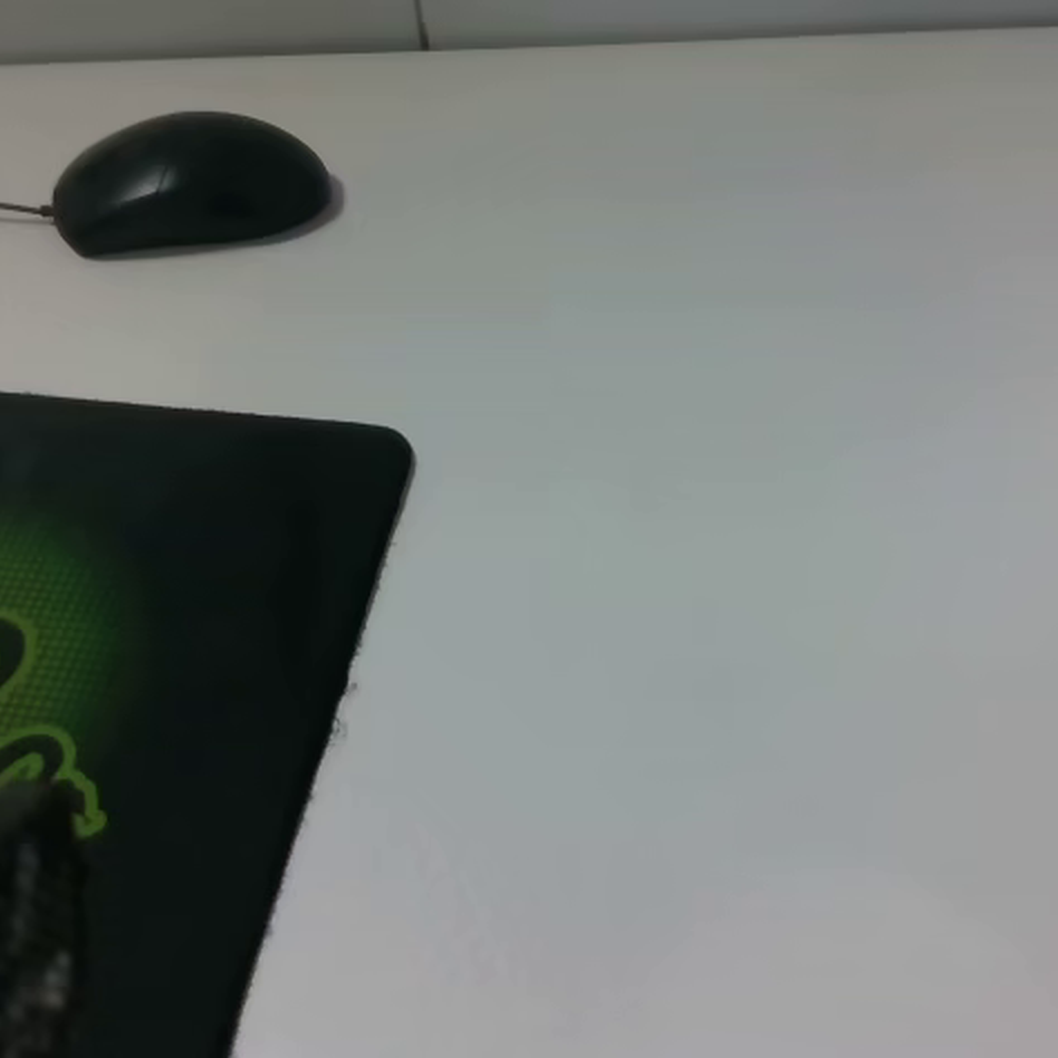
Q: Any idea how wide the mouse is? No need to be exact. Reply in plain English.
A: The real-world width of the mouse is close to 52 millimeters.
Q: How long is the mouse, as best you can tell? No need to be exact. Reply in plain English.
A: The actual length of the mouse is close to 110 millimeters.
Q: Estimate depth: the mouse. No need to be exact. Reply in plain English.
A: In this image, the depth of the mouse is roughly 542 millimeters.
